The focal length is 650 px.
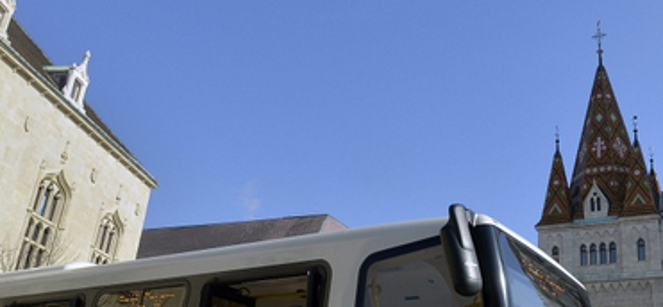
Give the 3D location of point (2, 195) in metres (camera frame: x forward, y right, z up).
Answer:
(22.15, -9.90, -1.29)

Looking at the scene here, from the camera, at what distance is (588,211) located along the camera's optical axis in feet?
108

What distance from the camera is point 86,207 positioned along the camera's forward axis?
26094mm

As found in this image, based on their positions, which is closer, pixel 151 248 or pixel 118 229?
pixel 118 229

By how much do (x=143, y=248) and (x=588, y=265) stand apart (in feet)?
110

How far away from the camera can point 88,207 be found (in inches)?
1032

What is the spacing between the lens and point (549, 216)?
33.7 m

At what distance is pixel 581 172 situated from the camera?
3569 cm

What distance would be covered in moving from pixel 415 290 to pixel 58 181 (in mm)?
21971

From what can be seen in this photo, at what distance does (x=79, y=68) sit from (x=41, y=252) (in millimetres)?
7436

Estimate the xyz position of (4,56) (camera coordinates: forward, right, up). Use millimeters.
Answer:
(22433, -9994, 3064)

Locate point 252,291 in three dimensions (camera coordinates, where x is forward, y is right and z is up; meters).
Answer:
(6.59, -0.71, -1.35)

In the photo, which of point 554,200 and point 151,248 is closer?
point 554,200

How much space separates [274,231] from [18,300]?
35.8 metres

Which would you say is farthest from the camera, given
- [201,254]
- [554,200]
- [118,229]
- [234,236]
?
[234,236]

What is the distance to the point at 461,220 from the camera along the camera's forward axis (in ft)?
16.4

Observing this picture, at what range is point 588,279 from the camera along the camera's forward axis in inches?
1183

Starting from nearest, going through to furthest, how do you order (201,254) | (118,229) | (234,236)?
(201,254) < (118,229) < (234,236)

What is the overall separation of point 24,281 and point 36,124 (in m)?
16.9

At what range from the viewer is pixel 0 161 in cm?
2215

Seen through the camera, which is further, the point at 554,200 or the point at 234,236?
the point at 234,236

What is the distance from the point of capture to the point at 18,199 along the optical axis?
22.8 metres

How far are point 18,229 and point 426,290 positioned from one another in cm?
2043
